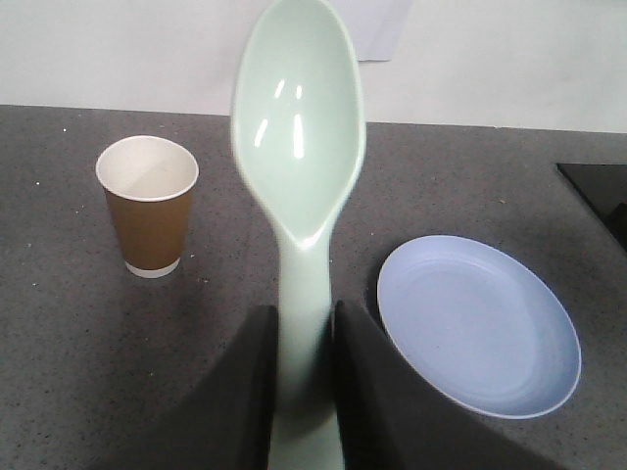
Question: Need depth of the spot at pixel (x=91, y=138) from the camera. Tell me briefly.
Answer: The spot at pixel (x=91, y=138) sits 65.0 centimeters from the camera.

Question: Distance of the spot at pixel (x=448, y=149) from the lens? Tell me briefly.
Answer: In camera coordinates, the spot at pixel (x=448, y=149) has a depth of 79.1 centimeters.

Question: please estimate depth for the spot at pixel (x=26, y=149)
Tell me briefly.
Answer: The spot at pixel (x=26, y=149) is at a depth of 61.3 centimeters.

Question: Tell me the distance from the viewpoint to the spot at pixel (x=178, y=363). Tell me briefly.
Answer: The spot at pixel (x=178, y=363) appears at a camera distance of 45.1 centimeters.

